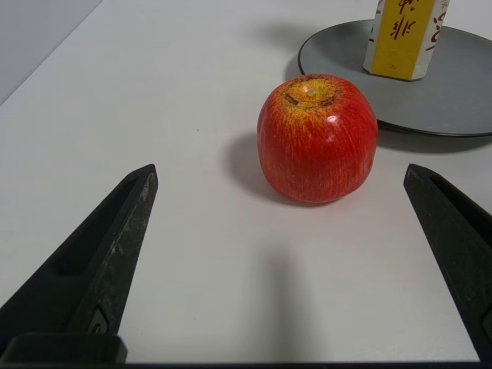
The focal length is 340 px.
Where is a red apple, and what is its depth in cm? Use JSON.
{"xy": [318, 139], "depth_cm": 18.7}
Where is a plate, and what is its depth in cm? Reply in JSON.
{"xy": [474, 96], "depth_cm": 31.1}
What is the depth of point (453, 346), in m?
0.165
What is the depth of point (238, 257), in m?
0.202
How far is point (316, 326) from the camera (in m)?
0.173
